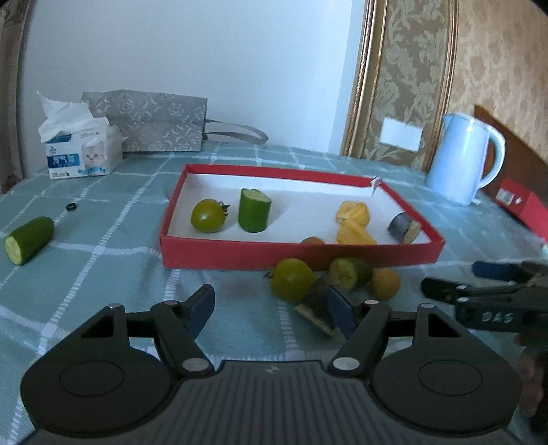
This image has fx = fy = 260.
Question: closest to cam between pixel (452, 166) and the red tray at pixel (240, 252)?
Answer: The red tray at pixel (240, 252).

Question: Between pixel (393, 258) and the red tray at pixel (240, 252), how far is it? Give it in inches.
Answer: Around 6.3 in.

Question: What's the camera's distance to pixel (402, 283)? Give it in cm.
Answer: Around 23.9 cm.

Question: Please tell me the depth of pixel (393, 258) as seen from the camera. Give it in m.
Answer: Around 0.251 m.

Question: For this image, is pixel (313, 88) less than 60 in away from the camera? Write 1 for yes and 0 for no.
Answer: 1

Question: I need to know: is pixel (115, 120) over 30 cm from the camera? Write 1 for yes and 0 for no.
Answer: 1

